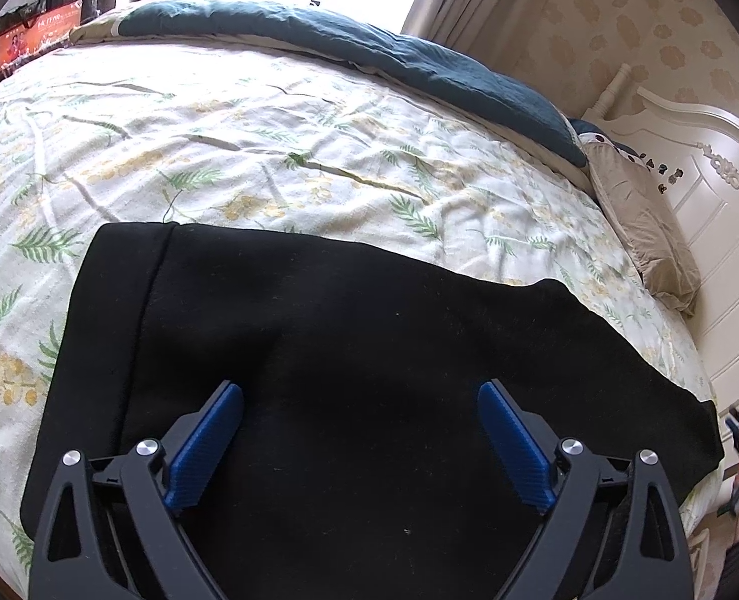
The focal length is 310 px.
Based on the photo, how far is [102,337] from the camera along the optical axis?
8.8 centimetres

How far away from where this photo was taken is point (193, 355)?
0.104m

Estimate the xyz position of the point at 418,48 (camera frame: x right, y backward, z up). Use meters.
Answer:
(0.120, -0.540, 0.592)

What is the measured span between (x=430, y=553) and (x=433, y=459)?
0.043m

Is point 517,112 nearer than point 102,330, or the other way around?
point 102,330

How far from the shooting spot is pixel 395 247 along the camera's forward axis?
0.204 m

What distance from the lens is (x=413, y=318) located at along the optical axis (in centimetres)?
15.4

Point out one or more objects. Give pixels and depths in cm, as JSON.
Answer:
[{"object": "flowered bedspread", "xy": [261, 140], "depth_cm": 22.8}]

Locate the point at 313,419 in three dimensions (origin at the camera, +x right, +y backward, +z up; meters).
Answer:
(-0.021, -0.111, -0.046)

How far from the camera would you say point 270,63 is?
39.8cm

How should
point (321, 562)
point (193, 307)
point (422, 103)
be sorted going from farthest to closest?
point (422, 103) > point (193, 307) > point (321, 562)

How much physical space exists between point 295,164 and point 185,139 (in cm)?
9.9

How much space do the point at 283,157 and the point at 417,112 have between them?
342 millimetres

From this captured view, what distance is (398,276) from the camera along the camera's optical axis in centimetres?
16.3

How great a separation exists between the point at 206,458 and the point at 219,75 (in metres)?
0.459

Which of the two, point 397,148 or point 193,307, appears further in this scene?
point 397,148

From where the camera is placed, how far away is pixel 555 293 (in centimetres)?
21.9

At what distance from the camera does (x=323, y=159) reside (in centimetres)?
24.0
